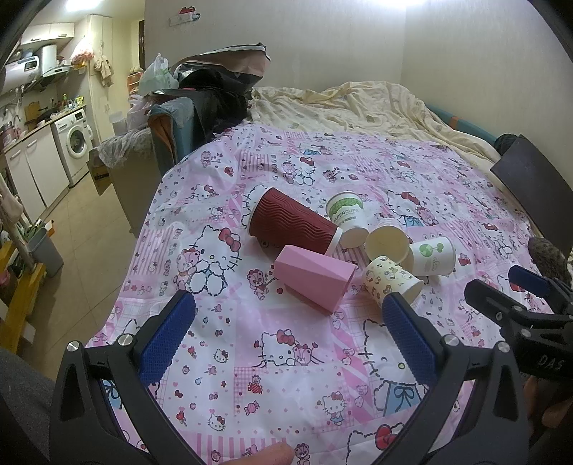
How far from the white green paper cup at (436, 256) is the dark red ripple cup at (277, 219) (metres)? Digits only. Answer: 0.257
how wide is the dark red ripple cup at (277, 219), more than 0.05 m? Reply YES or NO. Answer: YES
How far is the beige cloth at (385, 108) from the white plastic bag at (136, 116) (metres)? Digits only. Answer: 1.467
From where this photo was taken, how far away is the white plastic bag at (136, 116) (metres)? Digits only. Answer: 0.634
